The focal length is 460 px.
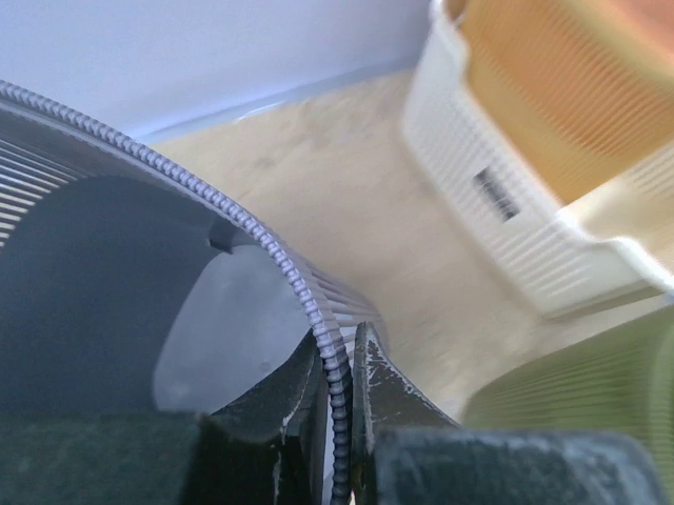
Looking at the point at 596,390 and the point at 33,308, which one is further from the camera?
the point at 596,390

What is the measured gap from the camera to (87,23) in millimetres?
410

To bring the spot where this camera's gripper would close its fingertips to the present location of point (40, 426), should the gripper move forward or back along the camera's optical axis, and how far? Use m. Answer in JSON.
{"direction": "back", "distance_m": 0.113}

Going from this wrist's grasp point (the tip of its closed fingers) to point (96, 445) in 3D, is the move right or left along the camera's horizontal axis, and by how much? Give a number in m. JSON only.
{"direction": "left", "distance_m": 0.021}

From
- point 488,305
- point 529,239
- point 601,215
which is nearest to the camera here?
point 529,239

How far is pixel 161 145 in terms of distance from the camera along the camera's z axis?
561mm

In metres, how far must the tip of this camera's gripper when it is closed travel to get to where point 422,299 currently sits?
0.410

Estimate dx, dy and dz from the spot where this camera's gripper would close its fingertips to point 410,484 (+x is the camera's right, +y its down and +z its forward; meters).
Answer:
(0.001, -0.009, -0.117)

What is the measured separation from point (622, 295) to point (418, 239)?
25.1 centimetres

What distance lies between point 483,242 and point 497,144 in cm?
12.9

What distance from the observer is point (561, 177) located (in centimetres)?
39.9

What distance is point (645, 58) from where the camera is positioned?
277mm

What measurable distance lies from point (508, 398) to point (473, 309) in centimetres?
19.3

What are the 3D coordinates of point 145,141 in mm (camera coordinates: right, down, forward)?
(-226, -132, 557)

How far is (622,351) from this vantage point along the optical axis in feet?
0.838

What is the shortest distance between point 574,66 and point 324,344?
31.6cm

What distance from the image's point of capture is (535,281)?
456mm

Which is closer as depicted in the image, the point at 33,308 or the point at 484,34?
the point at 33,308

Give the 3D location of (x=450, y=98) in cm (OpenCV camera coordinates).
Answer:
(11.3, -15.4, 44.5)

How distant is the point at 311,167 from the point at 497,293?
11.29 inches

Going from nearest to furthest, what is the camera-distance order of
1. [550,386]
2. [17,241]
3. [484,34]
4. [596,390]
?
[17,241] < [596,390] < [550,386] < [484,34]

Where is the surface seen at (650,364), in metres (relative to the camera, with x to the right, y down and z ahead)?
(0.160, 0.057, 0.217)

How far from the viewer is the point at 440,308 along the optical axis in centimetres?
54.4

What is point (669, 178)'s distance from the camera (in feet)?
1.743

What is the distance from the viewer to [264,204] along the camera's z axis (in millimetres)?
556

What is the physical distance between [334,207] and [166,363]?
0.347 metres

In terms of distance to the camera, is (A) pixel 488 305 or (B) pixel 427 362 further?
(A) pixel 488 305
